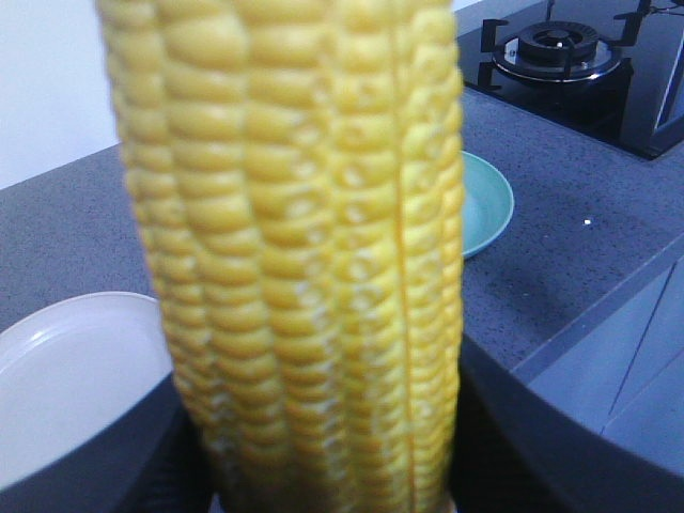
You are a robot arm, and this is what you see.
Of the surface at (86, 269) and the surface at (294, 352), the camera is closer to the surface at (294, 352).
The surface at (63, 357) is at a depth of 447 mm.
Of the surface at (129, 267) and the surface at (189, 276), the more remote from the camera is the surface at (129, 267).
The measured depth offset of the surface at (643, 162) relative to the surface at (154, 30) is 553 mm.
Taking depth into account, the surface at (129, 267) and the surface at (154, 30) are 514 mm apart.
